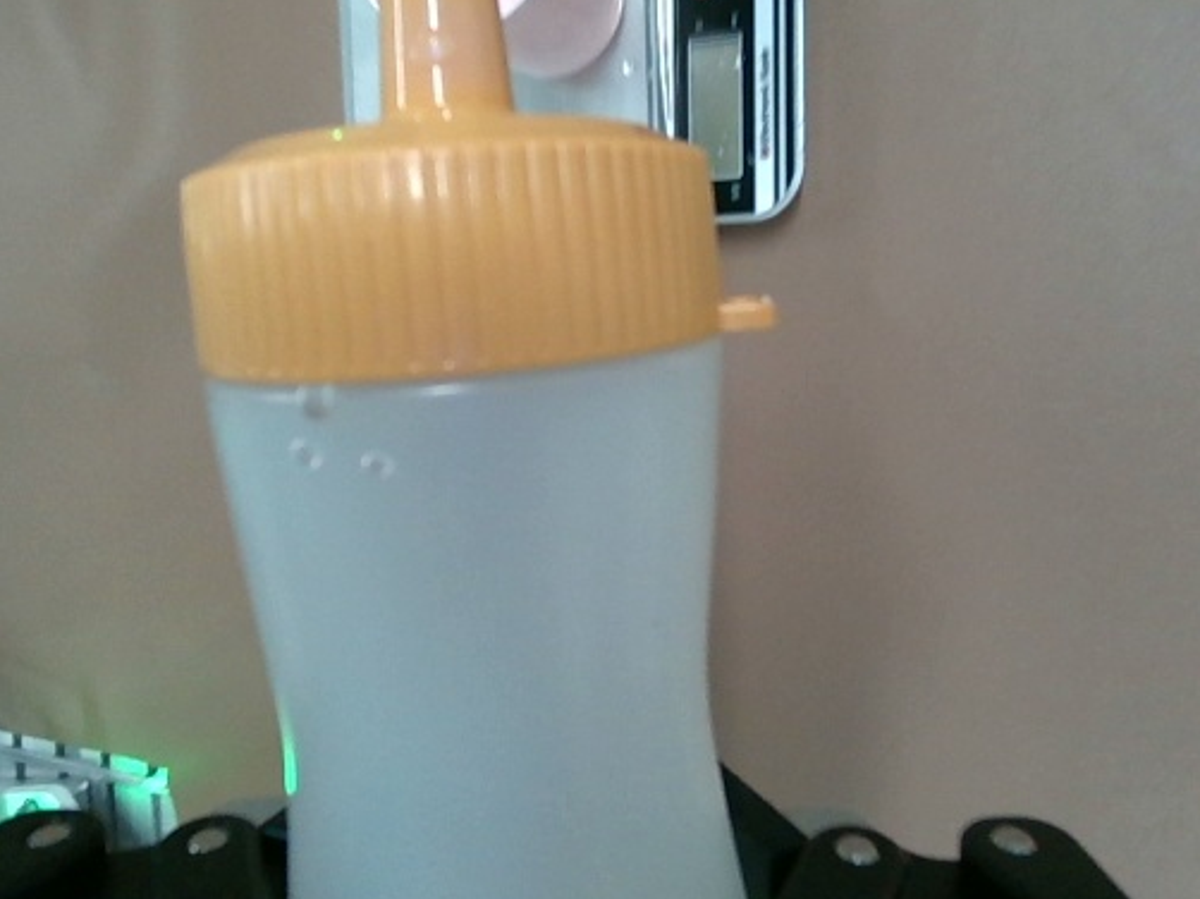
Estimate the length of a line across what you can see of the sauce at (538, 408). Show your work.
Actual size: about 5.4 cm
Edges: (217, 452), (717, 385)
Apparent size = sqrt((717 - 217)^2 + (452 - 385)^2) = 504 px
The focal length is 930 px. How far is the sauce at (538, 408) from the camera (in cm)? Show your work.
Distance from the camera = focal length * actual size / apparent size = 930 * 5.4 / 504 = 10.0 cm
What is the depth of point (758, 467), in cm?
38.7
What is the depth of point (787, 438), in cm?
38.1
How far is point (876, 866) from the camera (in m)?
0.107
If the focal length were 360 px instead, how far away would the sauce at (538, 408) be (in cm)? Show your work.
Distance from the camera = focal length * actual size / apparent size = 360 * 5.4 / 504 = 3.9 cm
